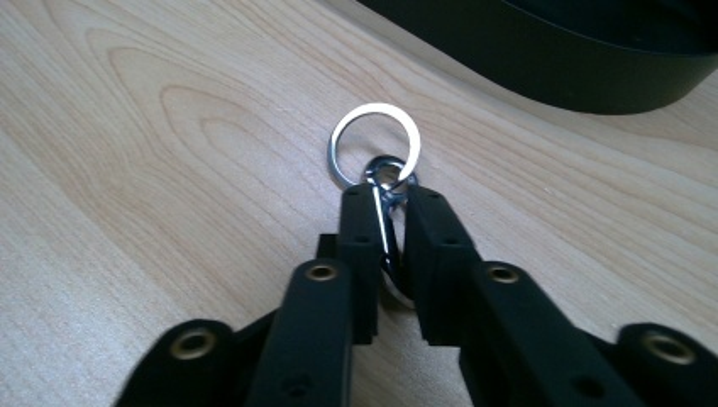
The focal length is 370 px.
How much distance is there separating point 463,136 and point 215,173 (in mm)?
87

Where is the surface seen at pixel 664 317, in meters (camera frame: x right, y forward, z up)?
(0.092, 0.109, -0.034)

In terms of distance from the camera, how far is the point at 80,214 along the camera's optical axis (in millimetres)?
107

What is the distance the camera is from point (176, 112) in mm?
128

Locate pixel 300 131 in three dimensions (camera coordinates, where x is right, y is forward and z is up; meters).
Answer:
(-0.020, 0.129, 0.025)

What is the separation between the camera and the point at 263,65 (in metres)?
0.14

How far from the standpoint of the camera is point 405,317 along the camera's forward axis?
100 millimetres

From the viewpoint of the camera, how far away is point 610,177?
13.3 centimetres

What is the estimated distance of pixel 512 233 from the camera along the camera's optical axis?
118mm

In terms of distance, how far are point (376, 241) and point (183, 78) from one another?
0.11 meters

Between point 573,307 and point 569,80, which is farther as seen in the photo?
point 569,80

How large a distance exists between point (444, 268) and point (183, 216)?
7.9 centimetres

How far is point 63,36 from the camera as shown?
14.0 cm

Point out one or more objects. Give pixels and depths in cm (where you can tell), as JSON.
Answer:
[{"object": "metal clasp", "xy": [385, 223]}, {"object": "wooden table", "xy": [153, 170], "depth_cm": 11.6}, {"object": "silver key ring", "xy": [376, 144]}]

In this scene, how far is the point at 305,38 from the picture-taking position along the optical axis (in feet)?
0.50

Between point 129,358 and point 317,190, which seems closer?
point 129,358

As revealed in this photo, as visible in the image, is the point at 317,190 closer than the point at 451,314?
No

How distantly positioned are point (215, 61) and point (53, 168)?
0.215 ft
